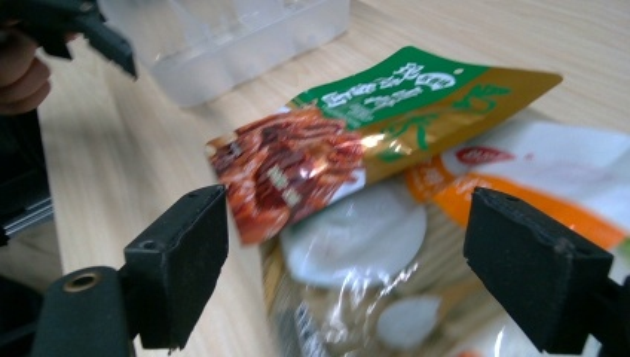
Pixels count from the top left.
Operator: distance camera point (465, 162)
A rough figure will do.
Robot: 21 cm
Operator: Point (425, 91) is further than point (280, 275) by how much? A rough figure will do.
Robot: 9 cm
Operator: Which is nearer to the camera, would you say: point (450, 198) or point (443, 78)?
Robot: Point (450, 198)
Operator: How far is point (443, 78) located from point (450, 198)? A rough figure will do.
Robot: 14 cm
Operator: From this vantage point, how far off is point (612, 115)? A rough figure will do.
Robot: 24 cm
Operator: What's the depth of point (283, 136) in this frame? A rough figure will do.
Robot: 25 cm
